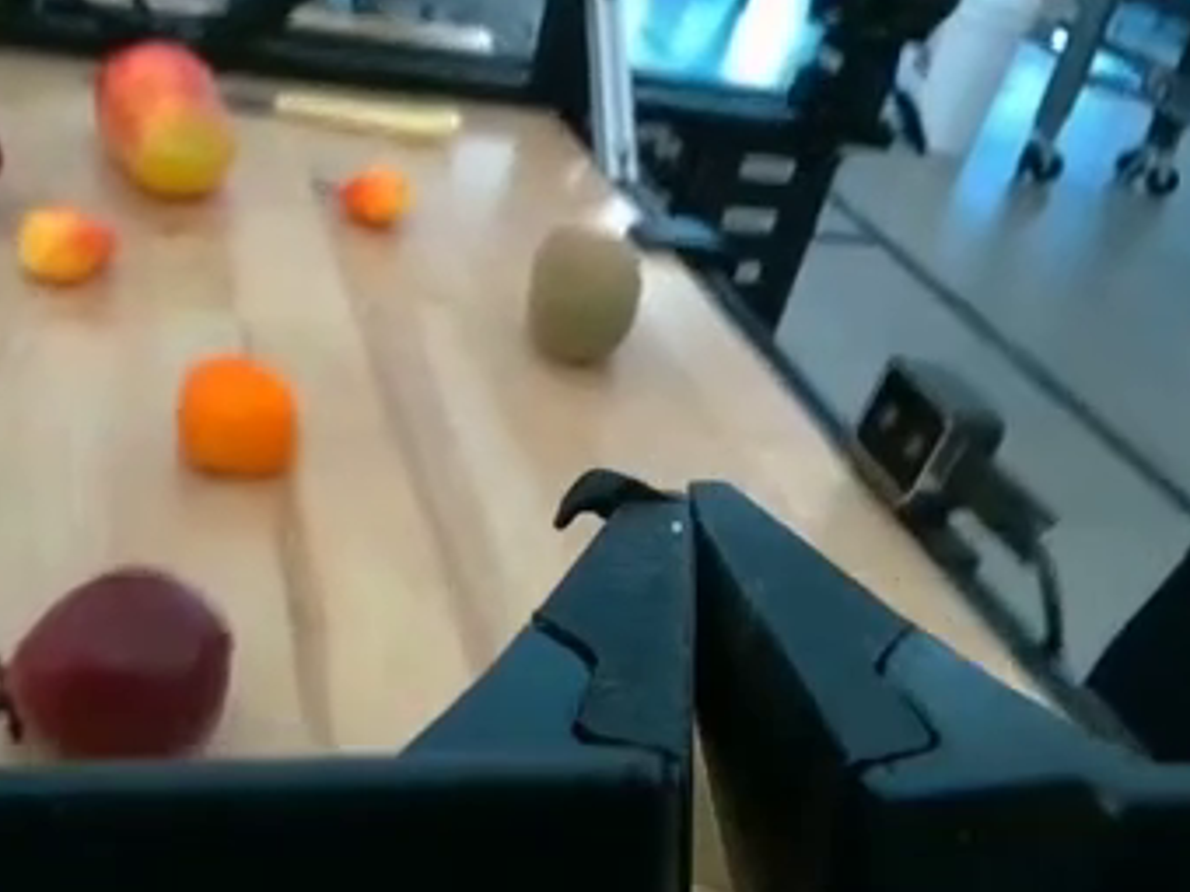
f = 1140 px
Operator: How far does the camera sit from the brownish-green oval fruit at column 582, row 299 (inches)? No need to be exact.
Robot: around 19 inches
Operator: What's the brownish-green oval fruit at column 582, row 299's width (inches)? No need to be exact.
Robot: around 2 inches
